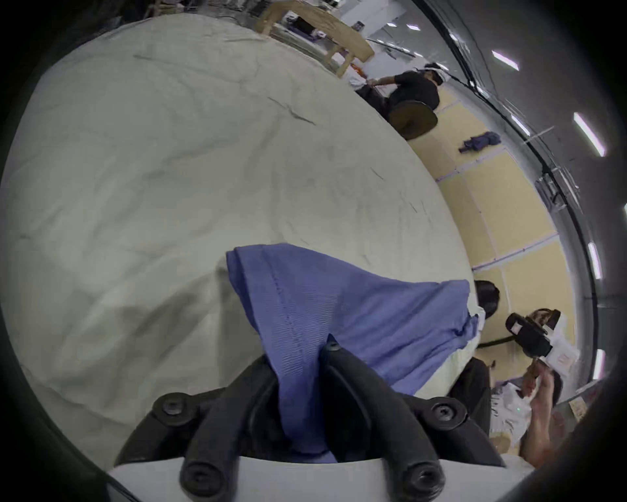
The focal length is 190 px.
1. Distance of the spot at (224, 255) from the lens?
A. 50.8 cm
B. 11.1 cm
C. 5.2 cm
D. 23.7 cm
B
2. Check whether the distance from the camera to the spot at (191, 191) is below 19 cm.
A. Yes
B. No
A
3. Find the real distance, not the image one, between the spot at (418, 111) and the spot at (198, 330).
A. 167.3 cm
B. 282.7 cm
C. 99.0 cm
A
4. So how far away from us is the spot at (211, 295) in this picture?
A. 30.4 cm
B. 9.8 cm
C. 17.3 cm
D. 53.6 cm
B
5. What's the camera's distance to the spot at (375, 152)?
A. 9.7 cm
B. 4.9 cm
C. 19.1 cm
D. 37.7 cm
D
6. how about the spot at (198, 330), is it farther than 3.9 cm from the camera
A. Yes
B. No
A
